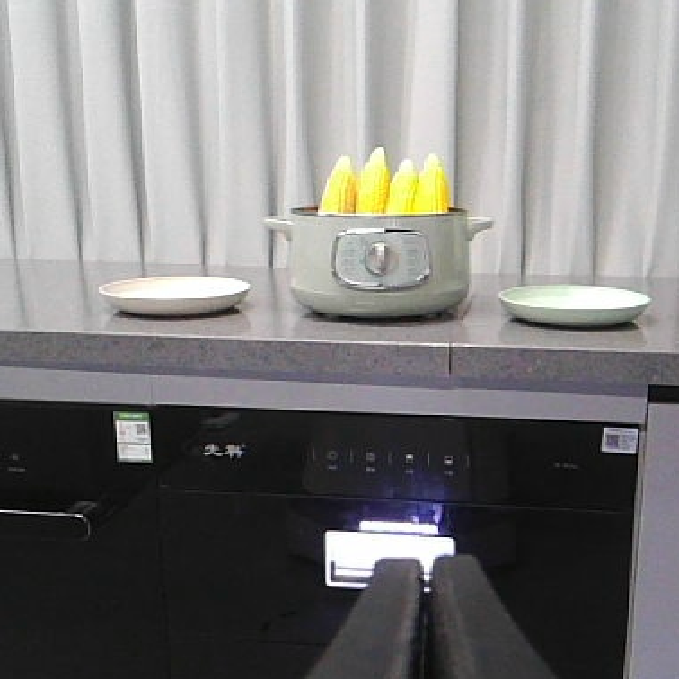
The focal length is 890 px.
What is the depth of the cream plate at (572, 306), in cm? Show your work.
Physical size ≈ 17.6 cm
Edge pixels: (505, 306), (647, 306)
Size in pixels = 647 - 505 = 142 px
Distance from the camera = focal length * physical size / size in pixels = 890 * 17.6 / 142 = 110.3 cm
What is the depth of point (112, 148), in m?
1.654
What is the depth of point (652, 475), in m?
1.033
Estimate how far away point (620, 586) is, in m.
1.080
